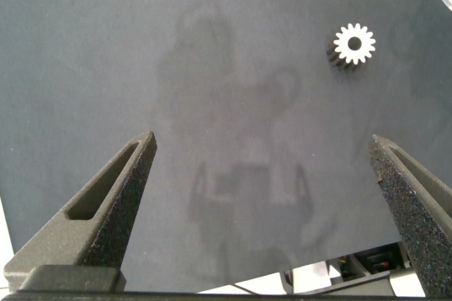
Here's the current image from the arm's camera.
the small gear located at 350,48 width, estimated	40 millimetres.
